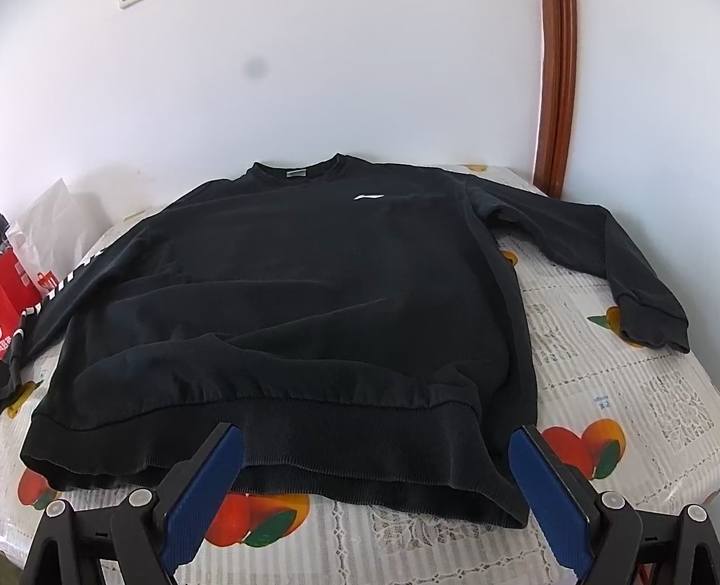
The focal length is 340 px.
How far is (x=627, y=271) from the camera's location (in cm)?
31.3

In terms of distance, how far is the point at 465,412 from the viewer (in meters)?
0.19

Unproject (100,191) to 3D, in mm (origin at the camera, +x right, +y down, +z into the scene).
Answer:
(-622, -264, 627)

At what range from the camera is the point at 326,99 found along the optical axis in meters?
0.59

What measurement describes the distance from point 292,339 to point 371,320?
0.07m

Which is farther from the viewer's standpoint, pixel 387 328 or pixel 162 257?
pixel 162 257

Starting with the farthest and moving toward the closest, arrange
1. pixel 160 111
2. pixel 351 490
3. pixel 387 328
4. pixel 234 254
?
pixel 160 111
pixel 234 254
pixel 387 328
pixel 351 490

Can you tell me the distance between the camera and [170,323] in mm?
320

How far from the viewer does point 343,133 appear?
63.2 cm

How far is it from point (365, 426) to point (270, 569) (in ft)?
0.38

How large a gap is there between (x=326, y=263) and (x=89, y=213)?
2.312ft

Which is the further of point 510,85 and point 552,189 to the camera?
point 552,189

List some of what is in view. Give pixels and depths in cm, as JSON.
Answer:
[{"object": "table", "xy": [647, 398], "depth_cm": 20.8}, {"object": "ribbed hem", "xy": [270, 437], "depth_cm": 20.3}]

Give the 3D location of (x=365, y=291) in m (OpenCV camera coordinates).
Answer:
(0.006, -0.001, 0.326)

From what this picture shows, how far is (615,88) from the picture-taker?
408 millimetres

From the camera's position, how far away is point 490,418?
0.681ft

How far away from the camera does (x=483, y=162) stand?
2.214 feet

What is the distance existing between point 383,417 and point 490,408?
74 millimetres
